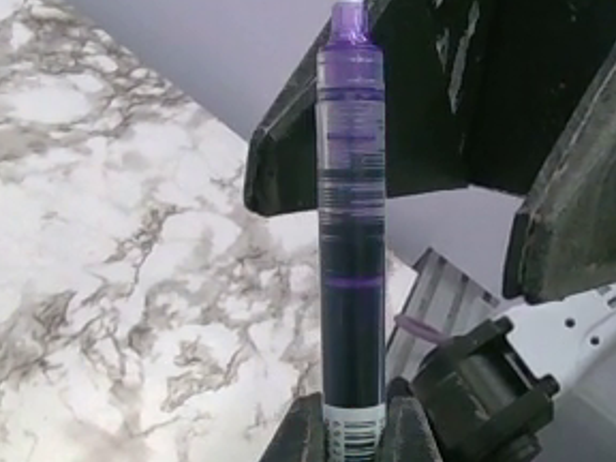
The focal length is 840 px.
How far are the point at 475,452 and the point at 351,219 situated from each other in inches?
15.72

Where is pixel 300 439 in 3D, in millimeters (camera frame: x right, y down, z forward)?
(-1, 30, 120)

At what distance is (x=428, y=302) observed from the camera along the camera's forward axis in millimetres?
786

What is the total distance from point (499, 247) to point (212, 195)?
0.290 metres

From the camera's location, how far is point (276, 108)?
0.133m

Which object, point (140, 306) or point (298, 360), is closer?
point (140, 306)

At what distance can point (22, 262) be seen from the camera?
21.94 inches

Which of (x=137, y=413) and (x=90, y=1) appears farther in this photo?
(x=90, y=1)

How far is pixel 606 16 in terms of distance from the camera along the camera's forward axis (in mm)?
174

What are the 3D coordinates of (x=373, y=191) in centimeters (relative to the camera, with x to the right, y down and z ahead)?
(0.9, -0.5, 11.9)

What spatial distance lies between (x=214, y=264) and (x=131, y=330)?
0.113 m

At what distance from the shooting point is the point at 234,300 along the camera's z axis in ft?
2.102

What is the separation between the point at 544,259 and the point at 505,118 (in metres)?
0.088

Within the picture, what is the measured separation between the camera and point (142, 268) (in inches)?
24.12

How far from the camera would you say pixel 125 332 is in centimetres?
55.9

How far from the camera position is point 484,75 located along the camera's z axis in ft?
0.620

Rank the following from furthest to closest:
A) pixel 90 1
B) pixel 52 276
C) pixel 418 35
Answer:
pixel 90 1 > pixel 52 276 > pixel 418 35

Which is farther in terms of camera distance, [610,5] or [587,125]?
[610,5]

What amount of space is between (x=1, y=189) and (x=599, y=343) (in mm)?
407

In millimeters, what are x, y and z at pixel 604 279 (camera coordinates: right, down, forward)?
(46, 7, 127)

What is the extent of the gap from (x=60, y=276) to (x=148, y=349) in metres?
0.074

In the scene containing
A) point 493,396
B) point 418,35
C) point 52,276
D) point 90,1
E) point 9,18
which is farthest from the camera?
point 90,1

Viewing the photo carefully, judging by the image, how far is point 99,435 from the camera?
49.2cm
